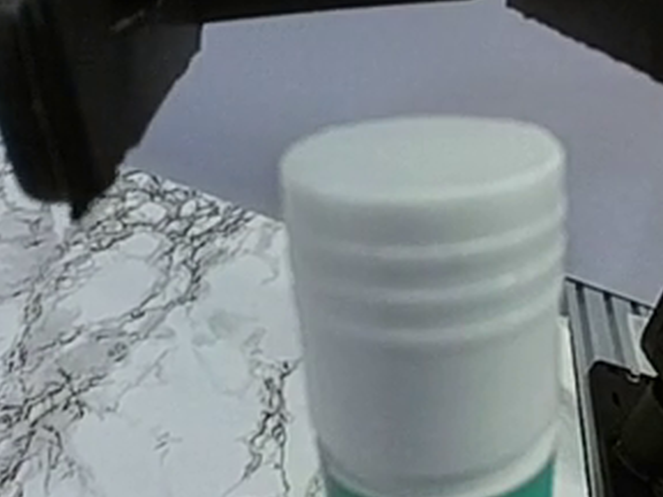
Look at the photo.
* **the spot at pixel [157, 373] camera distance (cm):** 46
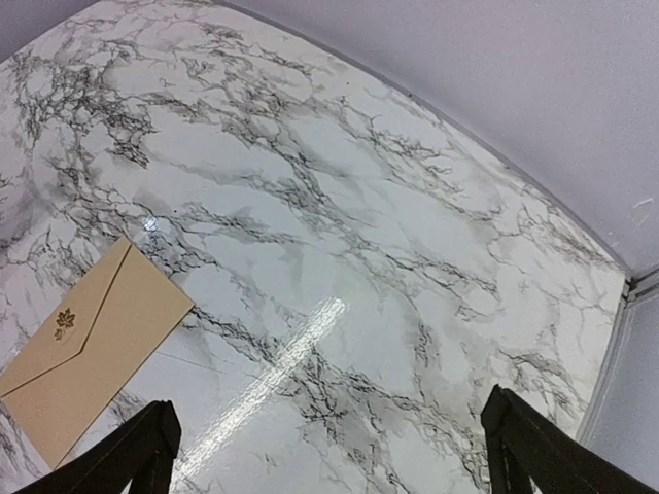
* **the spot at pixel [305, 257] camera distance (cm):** 33
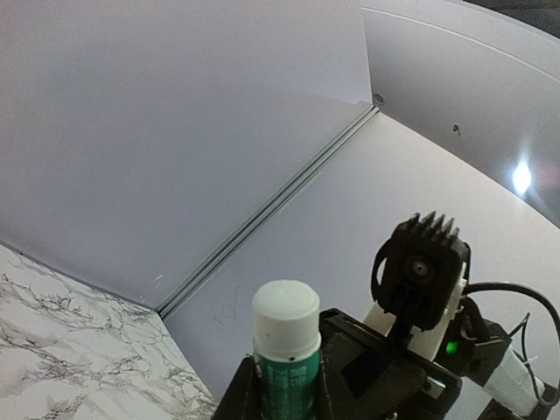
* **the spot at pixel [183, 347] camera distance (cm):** 74
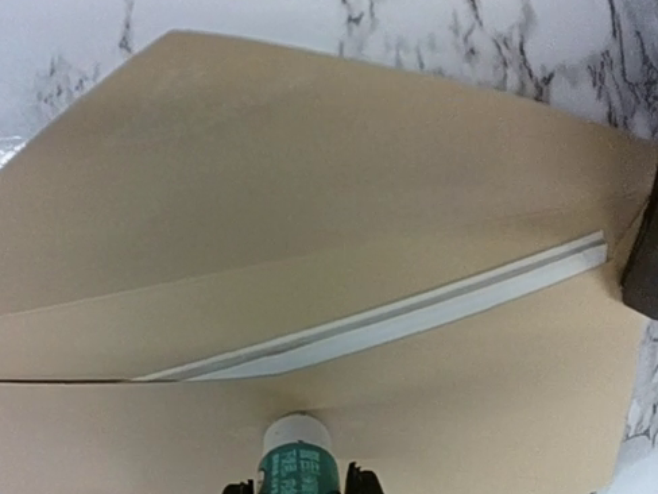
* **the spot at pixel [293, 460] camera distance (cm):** 9
